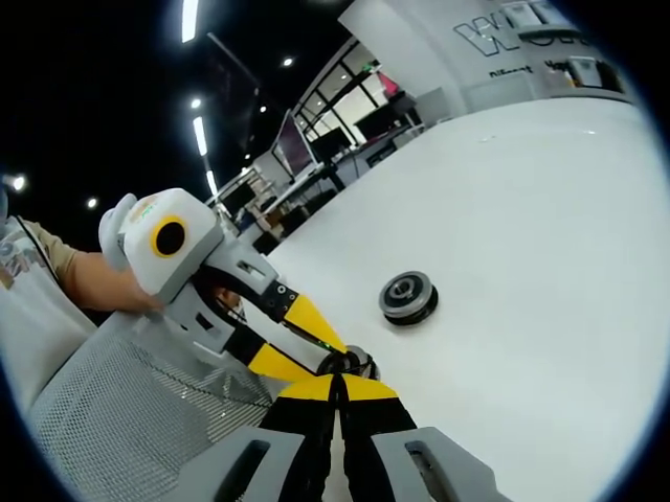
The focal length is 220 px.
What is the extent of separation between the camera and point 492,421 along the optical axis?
0.07 m

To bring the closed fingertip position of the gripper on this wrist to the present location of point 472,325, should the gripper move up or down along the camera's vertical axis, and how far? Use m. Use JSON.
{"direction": "up", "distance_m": 0.023}

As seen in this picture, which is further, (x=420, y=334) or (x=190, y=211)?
(x=420, y=334)

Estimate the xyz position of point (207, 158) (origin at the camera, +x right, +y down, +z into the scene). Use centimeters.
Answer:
(-225.8, -184.9, 303.1)

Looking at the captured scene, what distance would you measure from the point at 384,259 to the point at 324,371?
0.14m

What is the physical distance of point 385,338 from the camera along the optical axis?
15.6 cm

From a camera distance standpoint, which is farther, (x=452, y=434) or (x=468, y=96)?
(x=468, y=96)

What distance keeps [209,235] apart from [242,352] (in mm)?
77

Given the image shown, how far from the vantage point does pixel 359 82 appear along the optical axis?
8.186 ft

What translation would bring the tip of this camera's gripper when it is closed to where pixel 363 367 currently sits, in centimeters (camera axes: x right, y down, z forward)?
(1.2, 0.2, 0.1)

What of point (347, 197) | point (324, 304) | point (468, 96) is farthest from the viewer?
point (468, 96)

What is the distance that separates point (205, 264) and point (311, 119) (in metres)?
4.42

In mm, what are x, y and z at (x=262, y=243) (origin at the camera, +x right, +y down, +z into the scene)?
(-1268, -362, 3545)

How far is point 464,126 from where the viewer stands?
56.2cm

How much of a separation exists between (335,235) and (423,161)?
29.5 cm

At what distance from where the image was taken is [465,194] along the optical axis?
0.24m

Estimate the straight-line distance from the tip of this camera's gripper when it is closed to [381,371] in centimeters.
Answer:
2.9

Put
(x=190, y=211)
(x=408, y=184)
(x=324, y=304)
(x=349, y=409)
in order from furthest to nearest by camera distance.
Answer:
1. (x=408, y=184)
2. (x=324, y=304)
3. (x=190, y=211)
4. (x=349, y=409)

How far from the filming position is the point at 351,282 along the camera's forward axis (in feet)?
0.80

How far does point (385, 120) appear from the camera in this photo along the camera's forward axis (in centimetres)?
238.4

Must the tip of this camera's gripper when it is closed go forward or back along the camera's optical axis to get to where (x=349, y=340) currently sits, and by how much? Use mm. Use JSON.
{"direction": "forward", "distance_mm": 52}

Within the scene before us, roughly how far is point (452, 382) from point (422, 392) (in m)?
0.02

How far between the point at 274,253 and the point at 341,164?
1.73 metres

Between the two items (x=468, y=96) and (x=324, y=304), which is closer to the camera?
(x=324, y=304)

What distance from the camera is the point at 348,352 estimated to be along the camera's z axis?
13.9 cm

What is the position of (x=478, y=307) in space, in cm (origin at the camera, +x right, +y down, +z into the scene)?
(9.4, 2.9, 12.4)

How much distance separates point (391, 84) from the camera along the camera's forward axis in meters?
1.65
